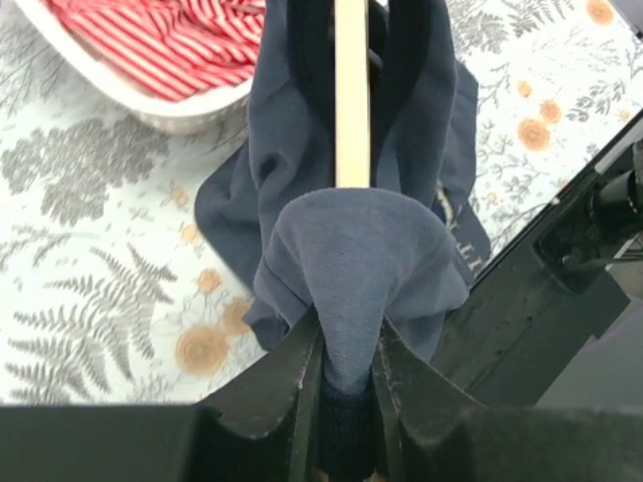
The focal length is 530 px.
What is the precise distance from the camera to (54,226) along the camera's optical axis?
1.410 ft

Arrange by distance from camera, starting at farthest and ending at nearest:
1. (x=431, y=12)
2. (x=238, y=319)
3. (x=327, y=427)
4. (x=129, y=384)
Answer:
(x=238, y=319) > (x=129, y=384) > (x=431, y=12) > (x=327, y=427)

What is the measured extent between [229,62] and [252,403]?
422 millimetres

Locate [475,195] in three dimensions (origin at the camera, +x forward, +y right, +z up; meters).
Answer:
(0.526, 0.156, 0.045)

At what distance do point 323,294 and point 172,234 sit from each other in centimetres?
35.9

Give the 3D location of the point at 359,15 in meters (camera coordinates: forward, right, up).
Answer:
(0.130, 0.010, 0.055)

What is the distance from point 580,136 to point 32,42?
0.552 meters

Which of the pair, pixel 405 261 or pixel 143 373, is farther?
pixel 143 373

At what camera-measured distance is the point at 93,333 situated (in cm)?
41.5

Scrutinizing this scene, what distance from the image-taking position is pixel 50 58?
466mm

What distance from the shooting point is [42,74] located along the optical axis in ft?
1.508

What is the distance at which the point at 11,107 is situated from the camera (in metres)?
0.447

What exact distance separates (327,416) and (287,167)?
0.104 m

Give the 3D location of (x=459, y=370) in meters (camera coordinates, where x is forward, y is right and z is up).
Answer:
(0.472, 0.126, -0.118)

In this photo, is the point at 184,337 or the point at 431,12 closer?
the point at 431,12

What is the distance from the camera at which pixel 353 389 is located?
10.6 centimetres

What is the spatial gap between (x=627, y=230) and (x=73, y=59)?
51.6 cm

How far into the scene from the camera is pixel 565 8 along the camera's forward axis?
0.624m

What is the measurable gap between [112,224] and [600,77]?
0.559 metres

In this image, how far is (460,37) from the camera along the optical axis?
573 millimetres

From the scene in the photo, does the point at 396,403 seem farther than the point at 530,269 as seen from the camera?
No

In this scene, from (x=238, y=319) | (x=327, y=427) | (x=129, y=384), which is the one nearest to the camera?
(x=327, y=427)

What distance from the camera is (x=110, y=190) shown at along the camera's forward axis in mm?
447
